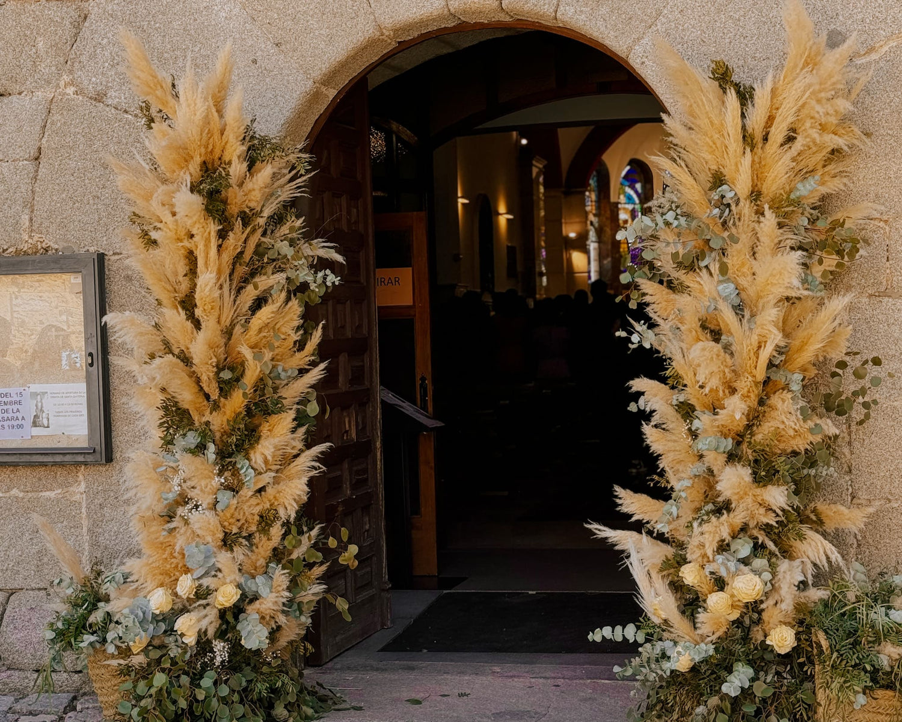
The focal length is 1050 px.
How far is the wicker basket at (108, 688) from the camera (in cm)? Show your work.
Opposite edges: (94, 650), (118, 718)
True span ≈ 25.3 cm
Span in pixels = √((118 − 94)² + (718 − 650)²) = 72 px
Distance from the camera = focal length × true span ÷ span in pixels = 1050 × 25.3 ÷ 72 = 369.0 cm
